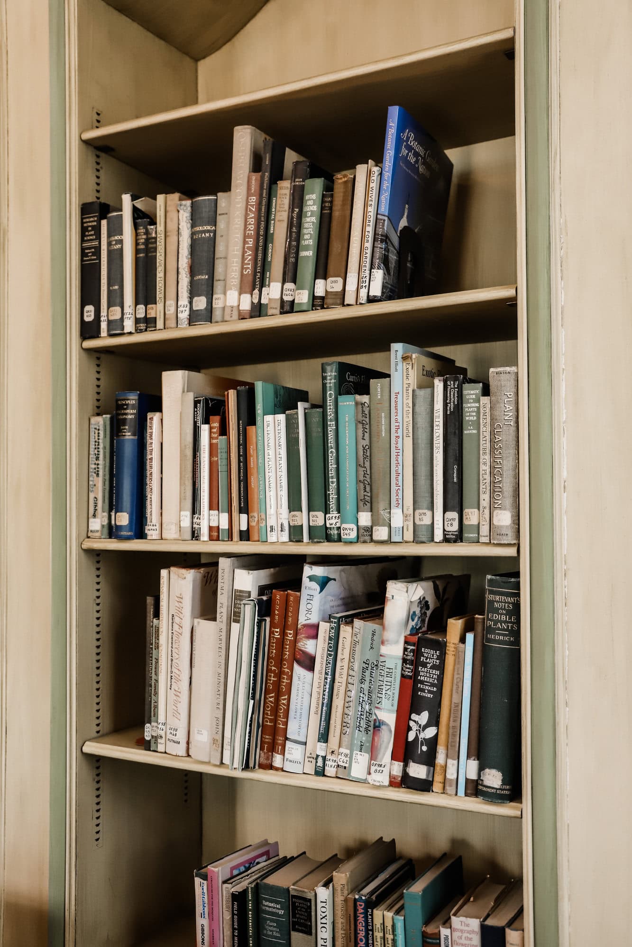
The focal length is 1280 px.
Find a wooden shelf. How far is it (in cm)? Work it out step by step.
Pixel: (322, 783)
Edge pixels: (83, 745), (519, 814)
Apparent size = √((519 − 83)² + (814 − 745)²) = 441 px
Actual size ≈ 65.4 cm
Depth = focal length × actual size ÷ apparent size = 1280 × 65.4 ÷ 441 = 189.8 cm
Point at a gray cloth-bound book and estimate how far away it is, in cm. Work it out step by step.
Pixel: (422, 462)
Edge pixels: (422, 388), (422, 542)
Apparent size = 542 − 388 = 154 px
Actual size ≈ 22.0 cm
Depth = focal length × actual size ÷ apparent size = 1280 × 22.0 ÷ 154 = 182.9 cm
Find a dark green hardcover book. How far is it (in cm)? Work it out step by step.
Pixel: (500, 689)
Edge pixels: (499, 801), (506, 574)
Apparent size = √((506 − 499)² + (801 − 574)²) = 227 px
Actual size ≈ 31.3 cm
Depth = focal length × actual size ÷ apparent size = 1280 × 31.3 ÷ 227 = 176.5 cm
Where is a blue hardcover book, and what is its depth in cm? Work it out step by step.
Pixel: (408, 211)
Edge pixels: (401, 298), (414, 120)
Apparent size = √((414 − 401)² + (298 − 120)²) = 178 px
Actual size ≈ 26.7 cm
Depth = focal length × actual size ÷ apparent size = 1280 × 26.7 ÷ 178 = 192.0 cm
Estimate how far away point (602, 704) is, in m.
1.70
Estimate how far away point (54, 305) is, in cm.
212.1
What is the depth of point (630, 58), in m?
1.72
